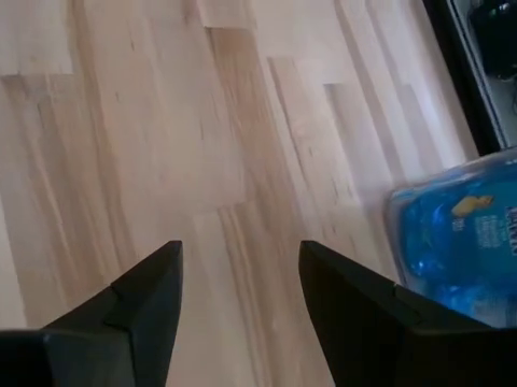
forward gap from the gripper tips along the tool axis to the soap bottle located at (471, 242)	10.0 cm.
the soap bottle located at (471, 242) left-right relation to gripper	Right.
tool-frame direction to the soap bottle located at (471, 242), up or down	Down.
